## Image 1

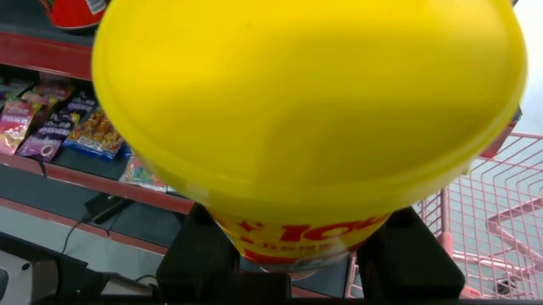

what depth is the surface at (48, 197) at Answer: Looking through the camera, the surface at (48, 197) is about 44.4 inches away.
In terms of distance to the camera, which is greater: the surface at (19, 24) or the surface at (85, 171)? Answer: Of the surface at (19, 24) and the surface at (85, 171), the one with the larger depth is the surface at (85, 171).
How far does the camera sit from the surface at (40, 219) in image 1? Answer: Looking through the camera, the surface at (40, 219) in image 1 is about 45.8 inches away.
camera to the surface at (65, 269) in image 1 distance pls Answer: The depth of the surface at (65, 269) in image 1 is 13.1 inches.
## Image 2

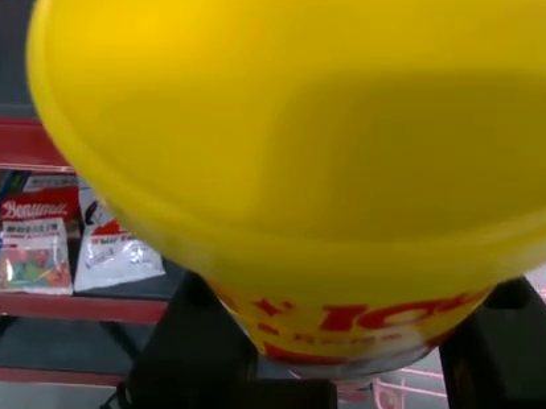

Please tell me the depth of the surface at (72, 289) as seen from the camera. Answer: From the viewpoint of this photo, the surface at (72, 289) is 27.6 inches away.
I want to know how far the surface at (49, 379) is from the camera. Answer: The surface at (49, 379) has a depth from the camera of 41.8 inches.
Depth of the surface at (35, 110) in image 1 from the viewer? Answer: In camera coordinates, the surface at (35, 110) in image 1 has a depth of 31.7 inches.
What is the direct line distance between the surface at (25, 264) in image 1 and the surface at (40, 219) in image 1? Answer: From the surface at (25, 264) in image 1 to the surface at (40, 219) in image 1 it is 42.9 inches.
